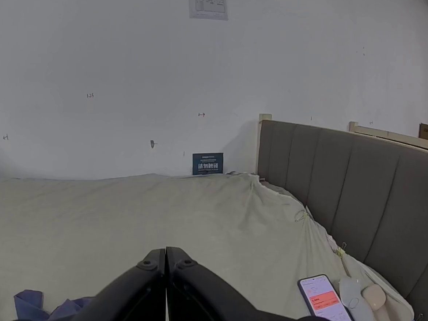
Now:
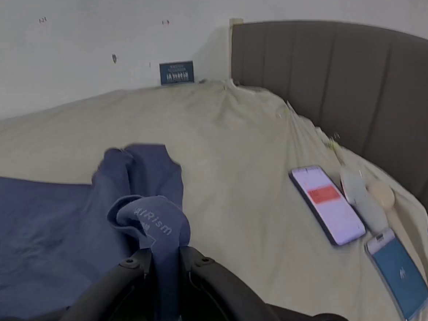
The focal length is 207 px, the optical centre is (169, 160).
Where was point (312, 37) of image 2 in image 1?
[333, 148]
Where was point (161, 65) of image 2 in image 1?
[194, 155]
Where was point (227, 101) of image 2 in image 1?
[253, 202]
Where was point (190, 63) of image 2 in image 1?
[220, 154]
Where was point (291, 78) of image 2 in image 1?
[311, 183]
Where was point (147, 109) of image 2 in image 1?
[179, 204]
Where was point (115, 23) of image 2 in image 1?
[155, 111]
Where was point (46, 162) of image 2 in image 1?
[87, 245]
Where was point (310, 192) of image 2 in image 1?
[313, 299]
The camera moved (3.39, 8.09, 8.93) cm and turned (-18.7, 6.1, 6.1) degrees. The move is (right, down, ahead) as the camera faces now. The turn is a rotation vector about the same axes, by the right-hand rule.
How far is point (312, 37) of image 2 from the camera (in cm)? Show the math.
In image 1: (333, 148)
Lens distortion: too large to triangulate
Depth by eye ≈ 40.0 cm
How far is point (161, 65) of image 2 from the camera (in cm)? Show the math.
In image 1: (194, 155)
Lens distortion: too large to triangulate
Depth by eye ≈ 99.6 cm
